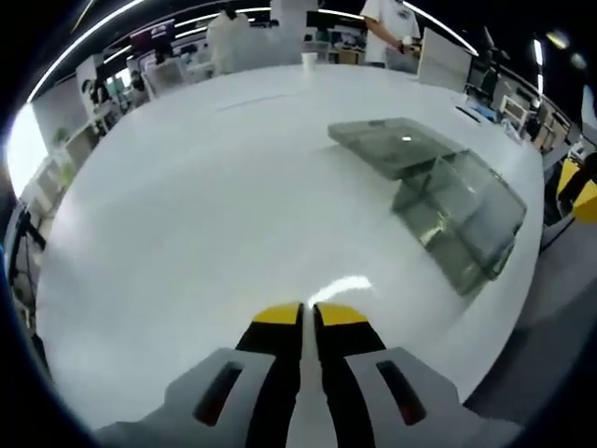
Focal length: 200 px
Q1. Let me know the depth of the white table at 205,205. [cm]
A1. Close to 18.6 cm.

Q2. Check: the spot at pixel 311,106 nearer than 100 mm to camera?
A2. No

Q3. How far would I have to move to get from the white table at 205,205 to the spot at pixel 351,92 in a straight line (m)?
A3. Close to 0.462 m.

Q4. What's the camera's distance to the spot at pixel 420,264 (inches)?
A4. Approximately 5.7 in.

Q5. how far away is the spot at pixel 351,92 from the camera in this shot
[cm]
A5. Somewhere near 44.1 cm.

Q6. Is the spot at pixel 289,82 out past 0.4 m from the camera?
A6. Yes

